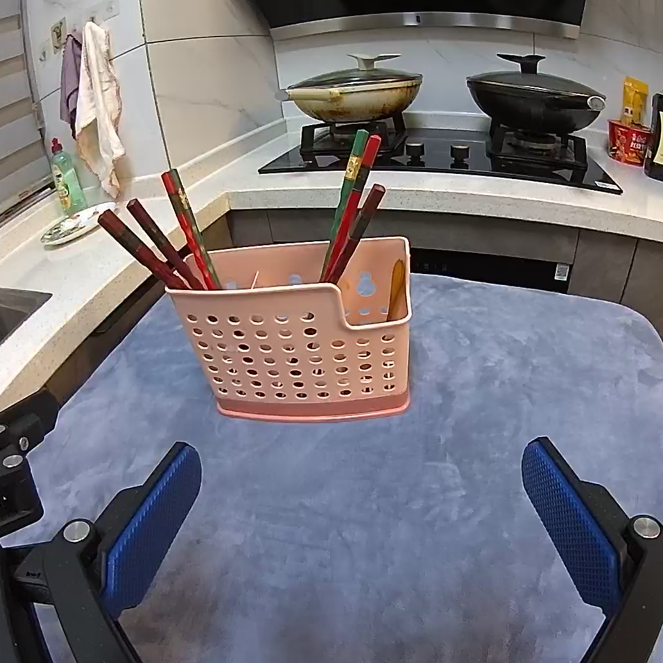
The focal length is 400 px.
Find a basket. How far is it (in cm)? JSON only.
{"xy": [287, 348], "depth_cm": 30.8}
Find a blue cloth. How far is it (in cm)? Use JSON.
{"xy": [373, 577], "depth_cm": 24.5}
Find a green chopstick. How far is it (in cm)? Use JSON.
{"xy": [337, 217], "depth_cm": 27.8}
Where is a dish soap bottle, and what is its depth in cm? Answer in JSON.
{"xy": [66, 183], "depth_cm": 76.3}
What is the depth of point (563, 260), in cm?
66.1
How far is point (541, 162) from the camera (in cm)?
74.1
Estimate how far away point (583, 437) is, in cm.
31.7
